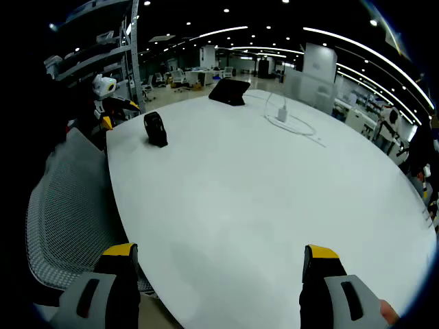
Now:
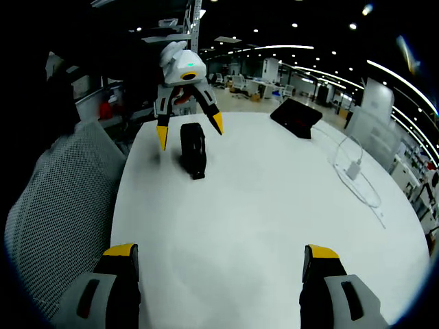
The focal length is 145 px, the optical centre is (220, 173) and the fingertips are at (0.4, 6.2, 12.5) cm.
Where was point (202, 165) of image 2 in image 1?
[166, 137]
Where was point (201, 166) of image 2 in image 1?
[163, 138]
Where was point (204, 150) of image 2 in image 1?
[163, 127]
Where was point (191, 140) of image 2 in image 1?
[153, 122]
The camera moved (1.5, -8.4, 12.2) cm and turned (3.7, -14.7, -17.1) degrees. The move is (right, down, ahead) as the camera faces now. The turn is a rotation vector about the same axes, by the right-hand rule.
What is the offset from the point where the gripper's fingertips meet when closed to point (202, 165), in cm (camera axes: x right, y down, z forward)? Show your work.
Match in image 1: (166, 137)
Lens distortion: too large to triangulate
Estimated depth ≈ 27.3 cm
Right of the camera = (x - centre x) * depth / focal length = (202 - 220) * 27.3 / 145 = -3.4 cm
Down from the camera = (y - centre y) * depth / focal length = (165 - 173) * 27.3 / 145 = -1.5 cm
From the fingertips = (right, down, depth) - fingertips = (-3.4, -1.5, 27.3) - (0.4, 6.2, 12.5) = (-3.8, -7.7, 14.8) cm
Between the fingers? no
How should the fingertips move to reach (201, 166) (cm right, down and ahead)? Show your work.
Match in image 1: (163, 138)
Lens distortion: too large to triangulate
Estimated depth ≈ 27.2 cm
Right of the camera ≈ -3.7 cm
Down from the camera ≈ -1.4 cm
From the fingertips = (right, down, depth) - fingertips = (-3.7, -1.4, 27.2) - (0.4, 6.2, 12.5) = (-4.1, -7.6, 14.7) cm
Between the fingers? no
